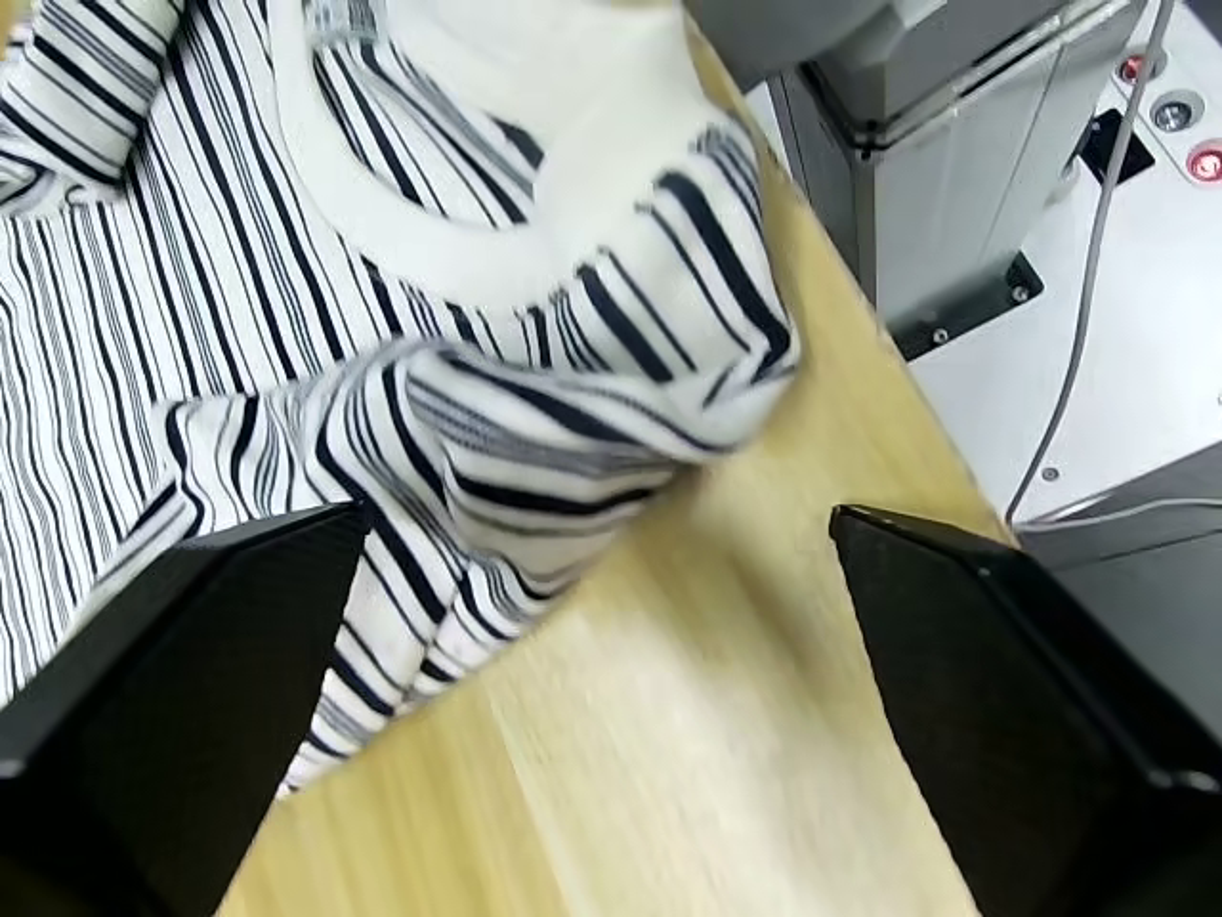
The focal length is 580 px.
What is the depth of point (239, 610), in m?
0.07
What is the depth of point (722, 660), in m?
0.11
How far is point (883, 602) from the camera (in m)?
0.09
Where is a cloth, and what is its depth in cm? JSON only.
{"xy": [226, 354], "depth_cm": 15.6}
